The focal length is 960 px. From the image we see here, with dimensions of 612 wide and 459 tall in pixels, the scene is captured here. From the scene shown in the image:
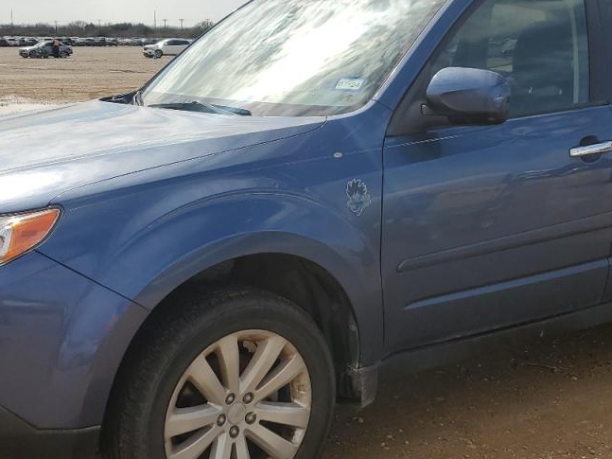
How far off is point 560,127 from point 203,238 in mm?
1650

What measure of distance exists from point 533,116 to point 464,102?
0.59 m

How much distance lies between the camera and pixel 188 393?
3.00 meters

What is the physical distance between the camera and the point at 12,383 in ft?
8.78

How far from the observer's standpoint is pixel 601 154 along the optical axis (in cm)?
387

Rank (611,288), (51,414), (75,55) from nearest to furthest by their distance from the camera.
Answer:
1. (51,414)
2. (611,288)
3. (75,55)

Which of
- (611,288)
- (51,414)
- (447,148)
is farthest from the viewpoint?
(611,288)

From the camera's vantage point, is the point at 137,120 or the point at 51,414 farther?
the point at 137,120

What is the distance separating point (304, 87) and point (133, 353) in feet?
4.11

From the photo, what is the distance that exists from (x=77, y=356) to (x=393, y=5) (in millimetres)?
1913

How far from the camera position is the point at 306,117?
3.36 m

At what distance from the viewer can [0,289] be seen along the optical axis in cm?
263

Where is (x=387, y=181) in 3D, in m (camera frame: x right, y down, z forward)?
(0.28, -0.17, 3.29)

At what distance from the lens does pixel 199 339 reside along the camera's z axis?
289 centimetres

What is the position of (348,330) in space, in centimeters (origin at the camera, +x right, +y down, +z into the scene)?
(15, 35, 334)

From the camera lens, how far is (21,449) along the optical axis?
2748 millimetres

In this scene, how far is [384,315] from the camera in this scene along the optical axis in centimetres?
336

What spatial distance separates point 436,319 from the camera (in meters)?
3.53

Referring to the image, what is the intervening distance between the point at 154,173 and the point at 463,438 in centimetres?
174

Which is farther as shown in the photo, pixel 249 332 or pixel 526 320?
pixel 526 320

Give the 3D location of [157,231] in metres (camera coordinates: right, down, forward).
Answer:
(-0.44, 0.01, 2.83)

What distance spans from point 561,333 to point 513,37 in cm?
124

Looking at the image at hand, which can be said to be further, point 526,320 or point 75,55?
point 75,55
